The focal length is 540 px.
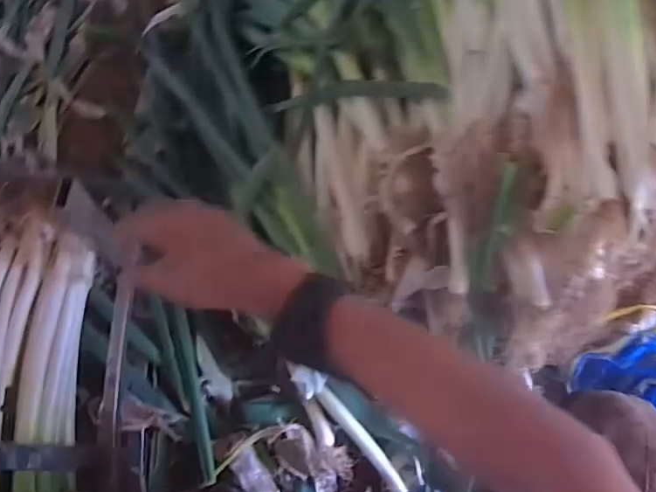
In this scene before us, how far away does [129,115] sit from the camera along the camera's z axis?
97.1 centimetres

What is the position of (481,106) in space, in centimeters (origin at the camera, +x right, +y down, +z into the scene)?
(18.0, -16.8, 60.9)

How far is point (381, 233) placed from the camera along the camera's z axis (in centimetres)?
72.2

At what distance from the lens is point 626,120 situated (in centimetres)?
52.3

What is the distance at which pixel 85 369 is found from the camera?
0.712m

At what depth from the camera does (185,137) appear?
903 mm

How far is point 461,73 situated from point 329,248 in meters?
0.292

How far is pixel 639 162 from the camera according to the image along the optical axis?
1.666ft

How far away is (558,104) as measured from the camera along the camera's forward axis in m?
0.584

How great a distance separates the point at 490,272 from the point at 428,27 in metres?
0.353

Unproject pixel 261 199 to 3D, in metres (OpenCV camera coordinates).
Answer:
(-0.100, -0.067, 0.795)

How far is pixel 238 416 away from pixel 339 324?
522mm

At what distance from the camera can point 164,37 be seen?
0.991m

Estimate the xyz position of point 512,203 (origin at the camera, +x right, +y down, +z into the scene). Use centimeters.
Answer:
(21.0, -4.8, 58.5)

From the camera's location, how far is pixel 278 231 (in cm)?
78.7
